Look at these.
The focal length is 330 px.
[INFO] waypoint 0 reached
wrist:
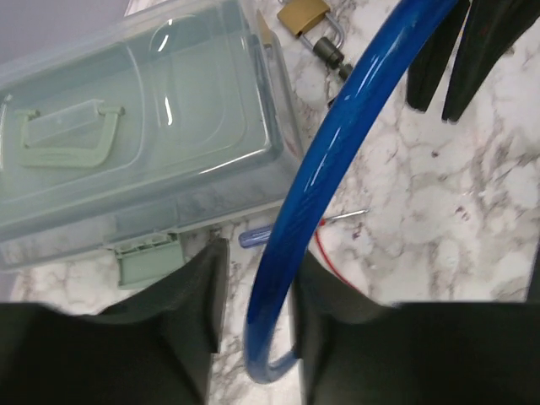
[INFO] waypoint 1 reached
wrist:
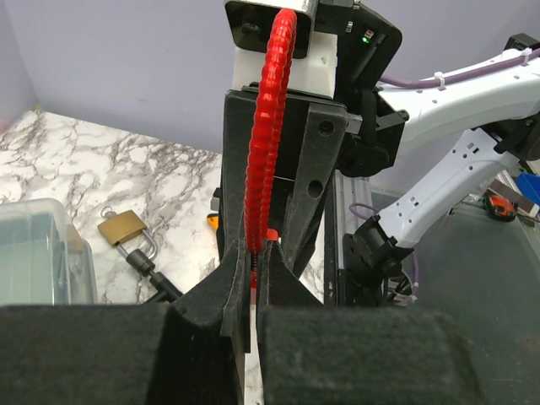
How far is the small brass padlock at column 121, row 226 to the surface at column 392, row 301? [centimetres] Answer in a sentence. The Euclidean distance from the small brass padlock at column 121, row 226 to the surface at column 392, row 301 measures 51.2 cm.
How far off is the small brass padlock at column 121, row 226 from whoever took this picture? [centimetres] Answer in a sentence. In camera coordinates, the small brass padlock at column 121, row 226 has a depth of 58.3 cm.
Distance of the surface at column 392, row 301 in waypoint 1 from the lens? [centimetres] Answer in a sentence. Looking through the camera, the surface at column 392, row 301 in waypoint 1 is about 61.4 cm away.
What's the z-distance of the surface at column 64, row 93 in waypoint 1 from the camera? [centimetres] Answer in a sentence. The photo places the surface at column 64, row 93 in waypoint 1 at a depth of 76.6 cm.
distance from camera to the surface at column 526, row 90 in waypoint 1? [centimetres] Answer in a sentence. From where the picture was taken, the surface at column 526, row 90 in waypoint 1 is about 33.3 cm away.
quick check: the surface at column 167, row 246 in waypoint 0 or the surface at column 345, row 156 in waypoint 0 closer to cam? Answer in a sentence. Of the two, the surface at column 167, row 246 in waypoint 0 and the surface at column 345, row 156 in waypoint 0, the one nearest the camera is the surface at column 345, row 156 in waypoint 0.
